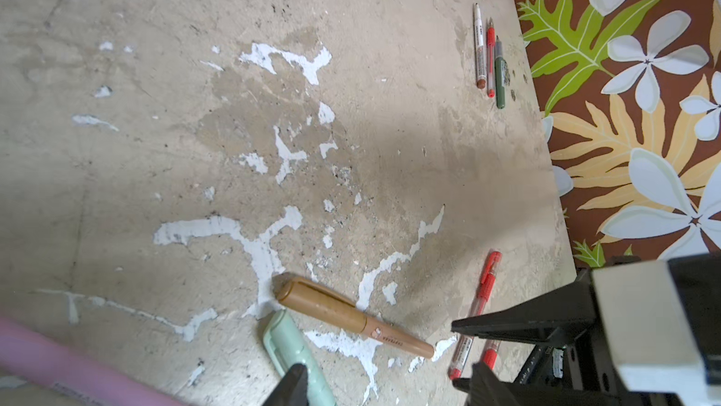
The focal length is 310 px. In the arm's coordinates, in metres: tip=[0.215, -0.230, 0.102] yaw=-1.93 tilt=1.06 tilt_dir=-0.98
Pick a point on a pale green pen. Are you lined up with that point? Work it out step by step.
Pale green pen: at (282, 337)
Spot straight below the gripper: (258, 357)
Offset right in the picture: about 0.006 m
Offset up in the picture: about 0.009 m
Picture right, in the arm's axes = (cos(yaw), sin(yaw)) = (cos(-1.93), sin(-1.93)) = (-0.352, -0.936)
Picture up, in the arm's axes = (-sin(yaw), cos(yaw)) = (0.936, -0.352)
Move = offset right * picture right + offset up * picture up = 0.006 * (-0.352, -0.936) + 0.009 * (0.936, -0.352) = (0.006, -0.009) m
Goal = tip + move = (0.215, -0.230) + (0.006, -0.009) = (0.221, -0.239) m
Length of the move = sqrt(0.006^2 + (-0.009)^2) = 0.011 m
Lined up (within 0.02 m)? 0.011 < 0.02, so yes
